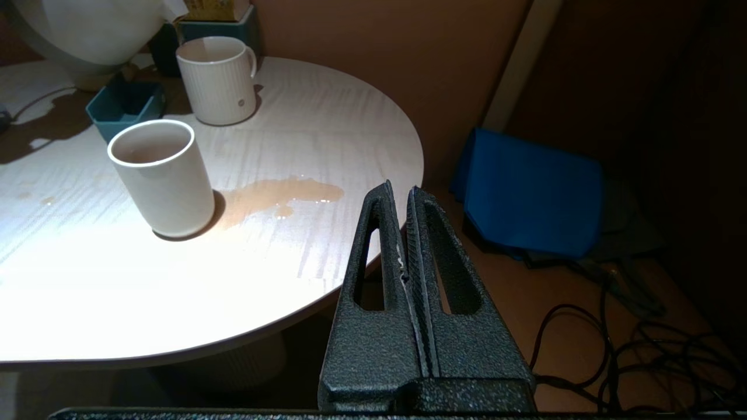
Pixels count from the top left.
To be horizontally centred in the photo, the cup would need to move right.
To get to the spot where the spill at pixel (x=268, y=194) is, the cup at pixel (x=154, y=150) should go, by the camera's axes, 9.6 cm right, 4.1 cm down and 6.8 cm forward.
